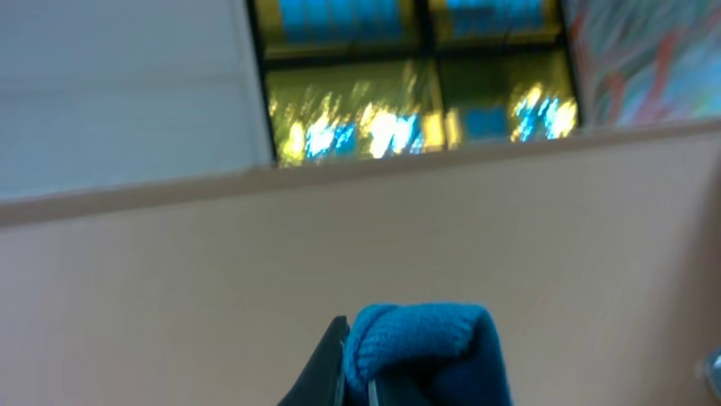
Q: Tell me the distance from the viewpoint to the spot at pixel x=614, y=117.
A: Looks like 2471 mm.
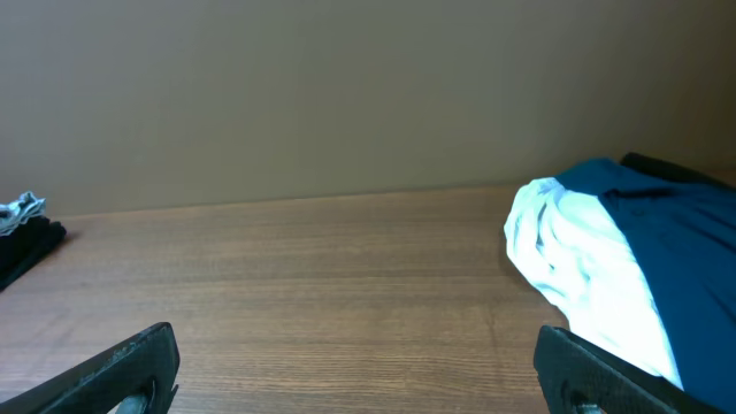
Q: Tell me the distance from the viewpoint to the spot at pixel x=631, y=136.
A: Looks like 562 mm.
